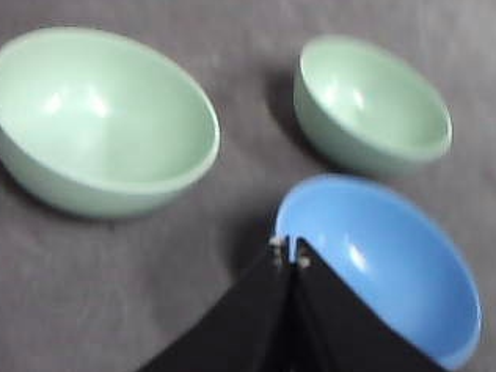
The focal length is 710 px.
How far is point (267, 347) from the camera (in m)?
0.10
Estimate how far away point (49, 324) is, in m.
0.36
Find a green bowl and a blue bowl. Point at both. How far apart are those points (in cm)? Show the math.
Green bowl: pixel (101, 126), depth ≈ 46.9 cm
Blue bowl: pixel (394, 258), depth ≈ 47.5 cm
Difference across the image ≈ 21.3 cm
Depth difference = 47.5 - 46.9 = 0.6 cm
Straight-line distance = √(difference across the image² + depth difference²) = √(21.3² + 0.6²) = 21.3 cm
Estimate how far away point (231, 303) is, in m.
0.10
